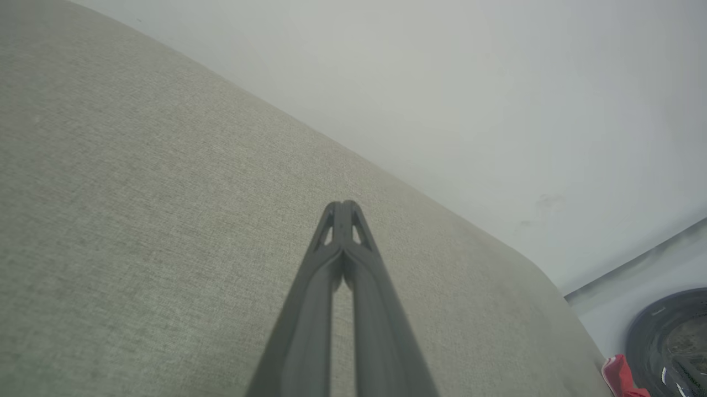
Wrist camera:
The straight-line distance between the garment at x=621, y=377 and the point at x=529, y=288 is 7.3 inches.
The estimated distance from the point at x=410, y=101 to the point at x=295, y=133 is 13.4 inches.
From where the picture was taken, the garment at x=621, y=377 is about 15.6 inches away.
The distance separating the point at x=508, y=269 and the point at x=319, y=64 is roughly 21.3 inches.
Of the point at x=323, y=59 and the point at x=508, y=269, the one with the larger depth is the point at x=323, y=59.
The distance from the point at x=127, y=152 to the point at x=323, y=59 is 17.8 inches.
